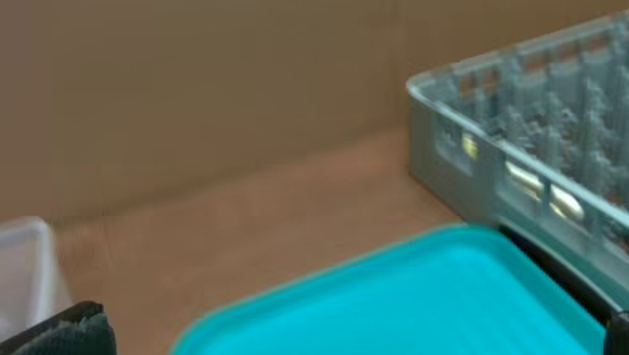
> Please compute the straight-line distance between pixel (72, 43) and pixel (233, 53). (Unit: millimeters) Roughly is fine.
About 161 millimeters.
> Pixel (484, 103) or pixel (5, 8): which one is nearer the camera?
Pixel (5, 8).
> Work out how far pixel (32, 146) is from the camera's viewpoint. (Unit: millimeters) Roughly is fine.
About 568 millimeters.
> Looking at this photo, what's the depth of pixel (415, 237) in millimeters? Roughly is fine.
About 506 millimeters.
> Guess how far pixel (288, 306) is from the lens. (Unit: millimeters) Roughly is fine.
About 449 millimeters.
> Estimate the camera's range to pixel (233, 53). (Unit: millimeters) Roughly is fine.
About 590 millimeters.
